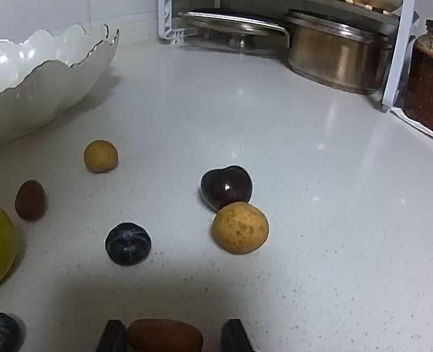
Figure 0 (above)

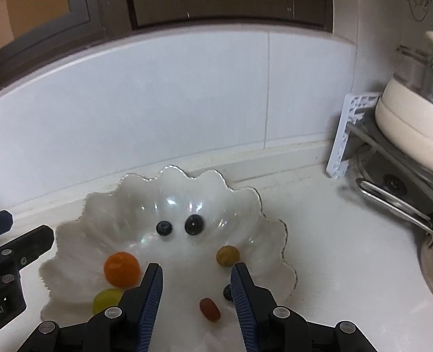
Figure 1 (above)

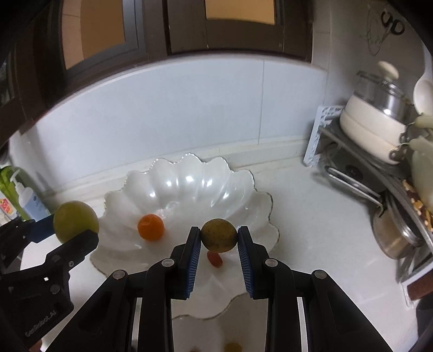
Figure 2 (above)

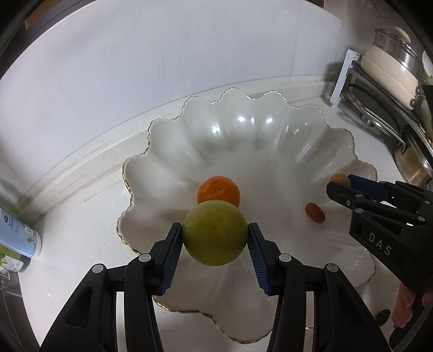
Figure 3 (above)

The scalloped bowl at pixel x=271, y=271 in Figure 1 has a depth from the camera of 220 millimeters.
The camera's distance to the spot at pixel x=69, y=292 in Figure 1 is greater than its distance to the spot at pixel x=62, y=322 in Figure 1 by 41 millimeters.
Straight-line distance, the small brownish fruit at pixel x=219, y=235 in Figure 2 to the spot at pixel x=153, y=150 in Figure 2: 279 millimeters.
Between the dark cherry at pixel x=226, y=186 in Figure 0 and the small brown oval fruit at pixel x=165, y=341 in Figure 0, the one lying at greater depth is the dark cherry.
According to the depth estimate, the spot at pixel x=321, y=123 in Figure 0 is 310 millimeters from the camera.
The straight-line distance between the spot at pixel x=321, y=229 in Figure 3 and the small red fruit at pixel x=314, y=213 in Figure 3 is 24 millimeters.
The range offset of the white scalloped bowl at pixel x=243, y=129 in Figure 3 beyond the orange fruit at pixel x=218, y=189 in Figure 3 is 66 millimeters.
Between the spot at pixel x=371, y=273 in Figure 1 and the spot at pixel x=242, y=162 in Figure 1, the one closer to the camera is the spot at pixel x=371, y=273 in Figure 1.
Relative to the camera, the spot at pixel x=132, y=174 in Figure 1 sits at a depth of 316 millimeters.
